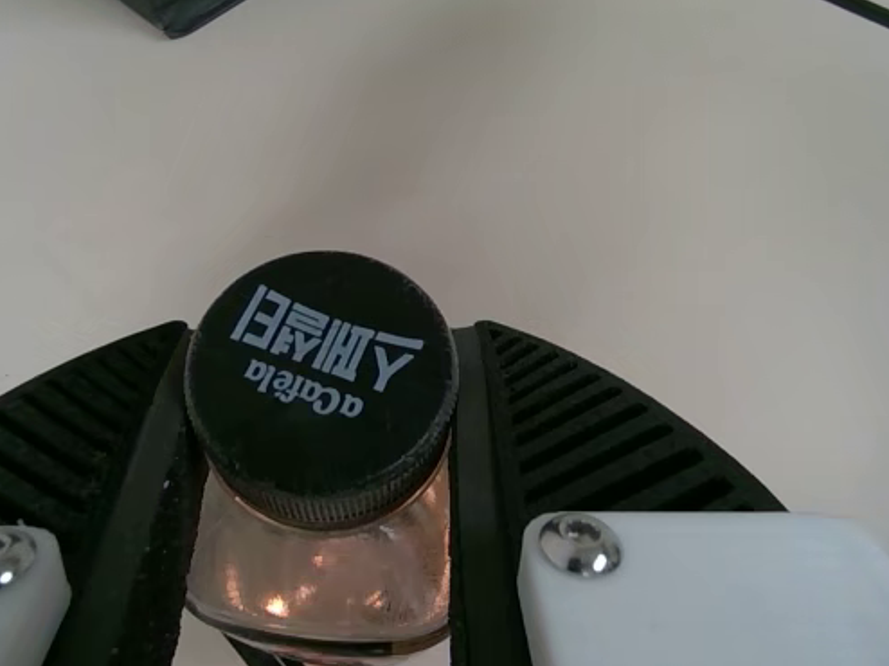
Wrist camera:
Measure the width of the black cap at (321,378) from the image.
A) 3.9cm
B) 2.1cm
A

